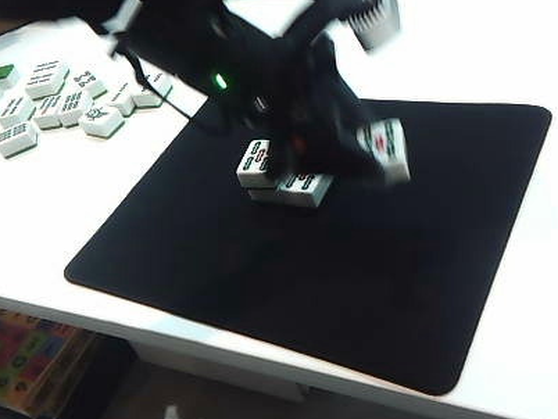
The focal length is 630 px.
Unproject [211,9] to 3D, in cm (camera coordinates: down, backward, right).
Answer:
(-12.4, -38.7, -4.2)

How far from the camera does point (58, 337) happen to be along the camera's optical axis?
1.318 meters

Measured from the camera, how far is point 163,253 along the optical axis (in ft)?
1.831

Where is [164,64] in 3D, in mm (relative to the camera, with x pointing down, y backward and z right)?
(-91, -393, -72)

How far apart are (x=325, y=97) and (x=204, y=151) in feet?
0.850

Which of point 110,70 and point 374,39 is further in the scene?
point 110,70

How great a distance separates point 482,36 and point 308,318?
37.1 centimetres

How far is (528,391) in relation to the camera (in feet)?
1.260

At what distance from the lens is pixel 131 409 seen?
4.572ft

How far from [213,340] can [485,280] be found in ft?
0.661

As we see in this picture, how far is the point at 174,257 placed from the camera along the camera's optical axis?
1.810 ft

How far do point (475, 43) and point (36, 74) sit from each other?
58.0 cm

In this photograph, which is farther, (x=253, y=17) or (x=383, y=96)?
(x=253, y=17)

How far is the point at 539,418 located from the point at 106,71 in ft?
2.283

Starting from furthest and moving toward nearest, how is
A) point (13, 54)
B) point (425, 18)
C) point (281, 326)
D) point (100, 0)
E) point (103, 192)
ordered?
point (13, 54) > point (425, 18) > point (103, 192) > point (281, 326) > point (100, 0)

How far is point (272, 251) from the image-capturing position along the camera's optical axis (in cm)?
52.1

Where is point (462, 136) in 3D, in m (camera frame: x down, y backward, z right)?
(-0.063, -0.554, 0.158)

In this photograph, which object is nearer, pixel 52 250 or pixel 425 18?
pixel 52 250

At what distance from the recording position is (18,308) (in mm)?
586

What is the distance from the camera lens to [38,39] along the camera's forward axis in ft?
3.352

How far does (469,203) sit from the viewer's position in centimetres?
49.7

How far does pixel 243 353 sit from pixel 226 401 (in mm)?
934

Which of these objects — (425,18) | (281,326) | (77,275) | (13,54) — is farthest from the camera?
(13,54)
